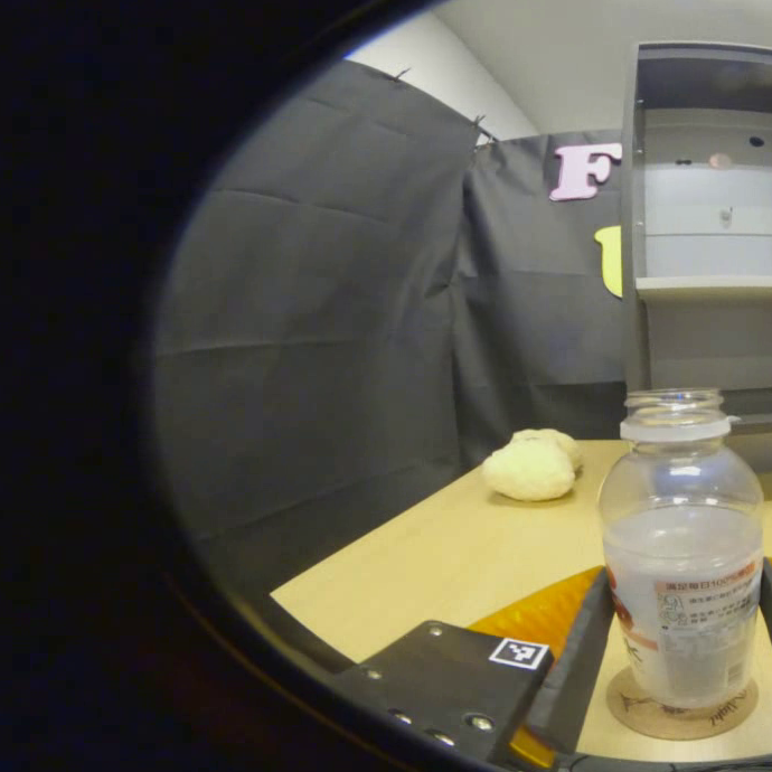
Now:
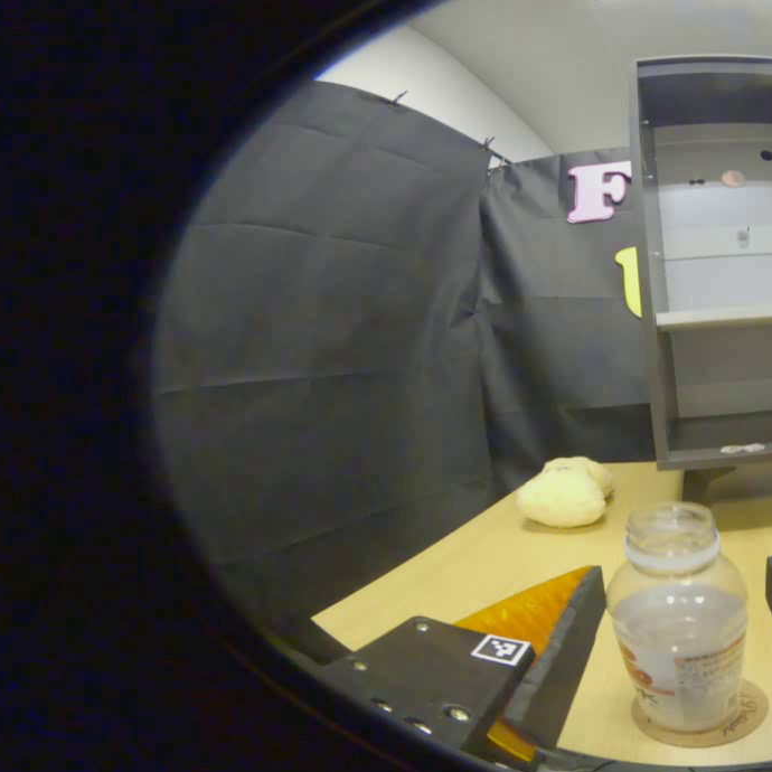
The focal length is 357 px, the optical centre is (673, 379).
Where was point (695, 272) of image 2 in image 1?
[676, 248]
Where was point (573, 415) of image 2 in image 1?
[543, 391]
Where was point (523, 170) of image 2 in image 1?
[509, 148]
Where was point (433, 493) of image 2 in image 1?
[399, 469]
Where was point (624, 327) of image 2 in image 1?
[600, 303]
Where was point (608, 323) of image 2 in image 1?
[583, 300]
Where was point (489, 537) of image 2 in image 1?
[453, 510]
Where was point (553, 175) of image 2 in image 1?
[539, 153]
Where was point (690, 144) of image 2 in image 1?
[681, 127]
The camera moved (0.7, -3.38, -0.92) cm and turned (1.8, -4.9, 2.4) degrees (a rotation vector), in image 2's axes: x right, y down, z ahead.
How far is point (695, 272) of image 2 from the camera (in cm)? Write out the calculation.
Match in image 1: (676, 248)
Lens distortion: too large to triangulate
Estimated depth ≈ 72.9 cm
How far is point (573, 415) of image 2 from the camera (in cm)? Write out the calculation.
Match in image 1: (543, 391)
Lens distortion: small
Corrected for the turn = (543, 391) rotated by (-1.8, 4.9, -2.4) degrees = (577, 406)
Parallax in y = 406 − 415 = -9 px, too small to triangulate
Estimated depth ≈ 107.3 cm
